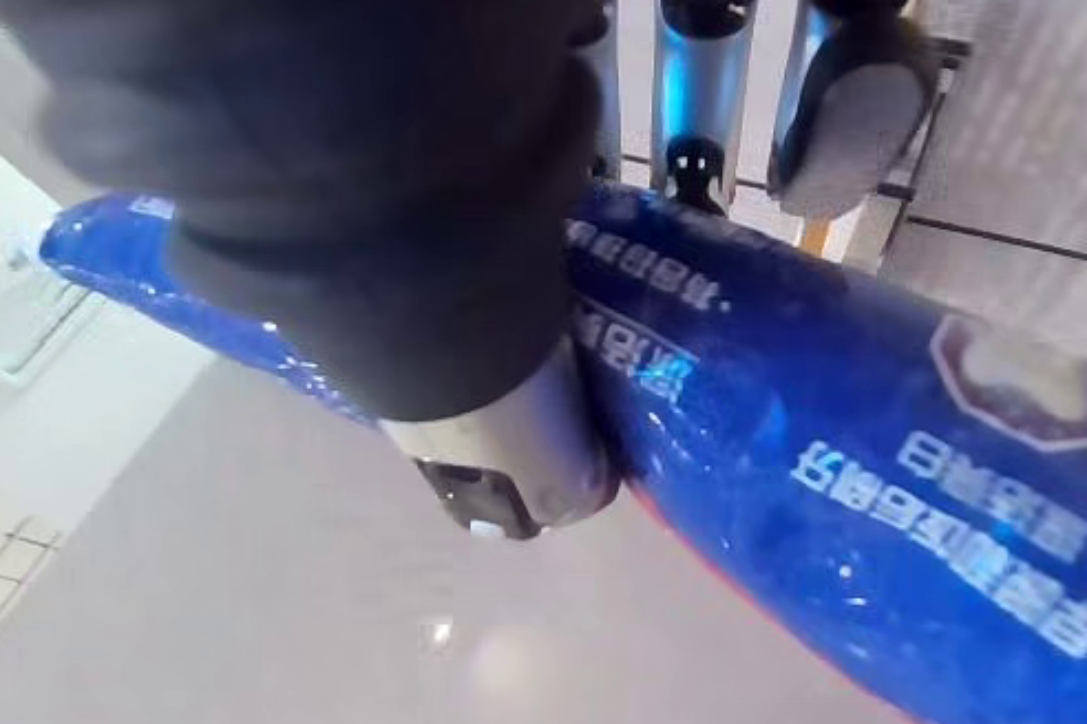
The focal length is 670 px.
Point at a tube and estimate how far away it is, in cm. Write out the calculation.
Pixel: (926, 438)
Edge pixels: (848, 672), (1037, 348)
Size in the image = sqrt((1037 - 848)**2 + (672 - 348)**2) = 375 px
True size ~ 4.7 cm
Depth = focal length * true size / size in the image = 670 * 4.7 / 375 = 8.4 cm
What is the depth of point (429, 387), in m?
0.07
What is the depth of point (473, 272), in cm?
6.5
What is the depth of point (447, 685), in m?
0.88
